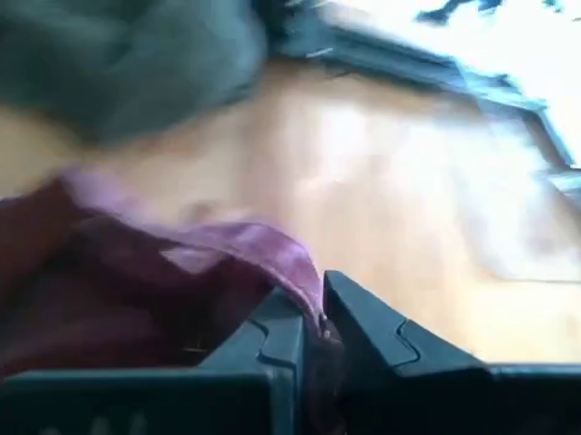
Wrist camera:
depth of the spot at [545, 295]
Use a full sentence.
Relative to the camera, the spot at [545, 295] sits at a depth of 34.0 cm.

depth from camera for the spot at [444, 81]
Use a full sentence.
The spot at [444, 81] is at a depth of 45.6 cm.

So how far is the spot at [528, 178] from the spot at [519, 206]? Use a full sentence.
The spot at [519, 206] lies at a distance from the spot at [528, 178] of about 5.2 cm.

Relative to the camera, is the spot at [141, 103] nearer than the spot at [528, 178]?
yes

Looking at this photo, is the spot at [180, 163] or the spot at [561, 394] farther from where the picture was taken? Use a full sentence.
Between the spot at [180, 163] and the spot at [561, 394], the object deeper in the scene is the spot at [180, 163].

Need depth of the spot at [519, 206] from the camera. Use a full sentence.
The estimated depth of the spot at [519, 206] from the camera is 39.9 cm.

